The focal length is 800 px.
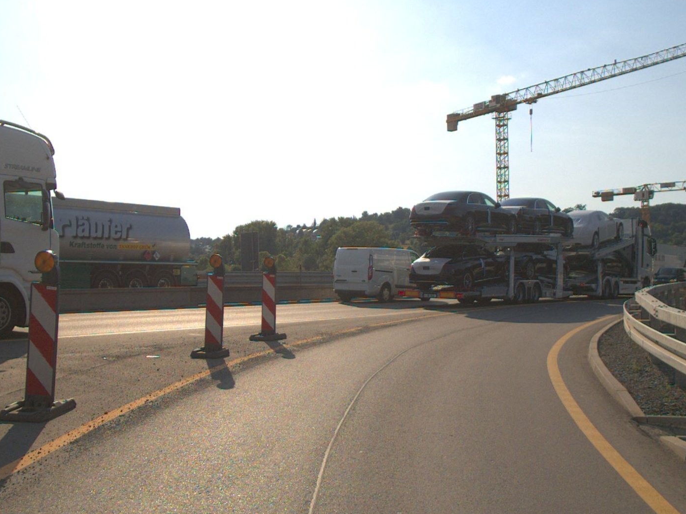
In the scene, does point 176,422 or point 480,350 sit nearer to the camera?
point 176,422

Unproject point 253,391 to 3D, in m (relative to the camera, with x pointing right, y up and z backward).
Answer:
(-1.02, -1.47, -9.07)

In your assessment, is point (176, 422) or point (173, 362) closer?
point (176, 422)

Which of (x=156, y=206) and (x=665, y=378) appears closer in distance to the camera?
(x=665, y=378)

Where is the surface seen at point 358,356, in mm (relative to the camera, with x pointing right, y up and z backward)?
(236, -1480, -12495)

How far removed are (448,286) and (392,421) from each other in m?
21.4

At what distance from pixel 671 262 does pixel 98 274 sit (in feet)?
207

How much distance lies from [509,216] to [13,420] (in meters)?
24.8

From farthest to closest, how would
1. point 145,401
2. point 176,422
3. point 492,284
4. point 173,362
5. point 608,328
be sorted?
1. point 492,284
2. point 608,328
3. point 173,362
4. point 145,401
5. point 176,422

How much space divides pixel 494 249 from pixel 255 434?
27.4m

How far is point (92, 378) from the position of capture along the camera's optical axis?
9.66m

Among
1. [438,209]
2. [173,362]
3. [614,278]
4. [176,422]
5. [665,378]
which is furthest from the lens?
[614,278]

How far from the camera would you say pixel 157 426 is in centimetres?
709

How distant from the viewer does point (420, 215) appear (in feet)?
87.7

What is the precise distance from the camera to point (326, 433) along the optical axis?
698cm

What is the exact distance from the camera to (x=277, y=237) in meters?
14.9

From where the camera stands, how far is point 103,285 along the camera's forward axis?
27.5m

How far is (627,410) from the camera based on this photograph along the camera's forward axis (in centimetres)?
863

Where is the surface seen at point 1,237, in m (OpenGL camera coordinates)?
(-6.00, 0.33, -13.70)

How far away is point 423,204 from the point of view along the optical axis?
26.9 metres

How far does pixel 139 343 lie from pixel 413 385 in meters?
5.98

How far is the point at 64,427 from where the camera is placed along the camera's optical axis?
22.9 ft

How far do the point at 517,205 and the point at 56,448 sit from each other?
26.9m
